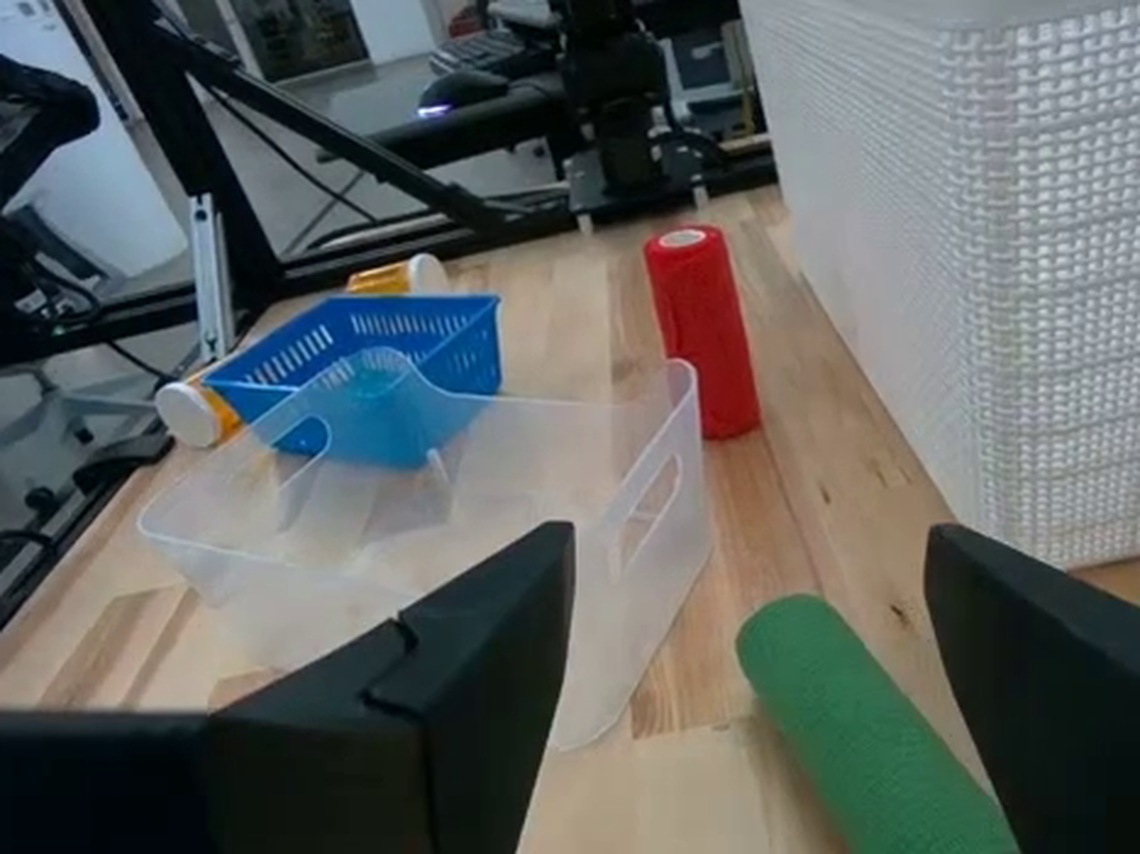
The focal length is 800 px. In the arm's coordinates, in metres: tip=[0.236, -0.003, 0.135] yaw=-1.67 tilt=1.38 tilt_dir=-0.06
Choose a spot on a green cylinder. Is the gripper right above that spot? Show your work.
Green cylinder: pixel (860, 718)
Where the gripper would land: below the image
Offset right in the image: about 0.017 m
Offset up in the image: about 0.060 m
Image right, in the arm's axes = (cos(yaw), sin(yaw)) = (cos(-1.67), sin(-1.67)) = (-0.099, -0.995)
Image up, in the arm's axes = (-sin(yaw), cos(yaw)) = (0.995, -0.099)
Move = offset right * image right + offset up * image up = 0.017 * (-0.099, -0.995) + 0.060 * (0.995, -0.099) = (0.058, -0.023) m
Target = tip + move = (0.236, -0.003) + (0.058, -0.023) = (0.294, -0.026) m
Length of the move = sqrt(0.058^2 + (-0.023)^2) = 0.062 m
Lined up (within 0.02 m)? 0.062 >= 0.02, so no
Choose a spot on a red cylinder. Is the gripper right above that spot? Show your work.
Red cylinder: pixel (701, 330)
Where the gripper would land: below the image
Offset right in the image: about -0.018 m
Offset up in the image: about 0.252 m
Image right, in the arm's axes = (cos(yaw), sin(yaw)) = (cos(-1.67), sin(-1.67)) = (-0.099, -0.995)
Image up, in the arm's axes = (-sin(yaw), cos(yaw)) = (0.995, -0.099)
Move = offset right * image right + offset up * image up = -0.018 * (-0.099, -0.995) + 0.252 * (0.995, -0.099) = (0.253, -0.007) m
Target = tip + move = (0.236, -0.003) + (0.253, -0.007) = (0.489, -0.010) m
Length of the move = sqrt(0.253^2 + (-0.007)^2) = 0.253 m
Lined up (within 0.02 m)? 0.253 >= 0.02, so no
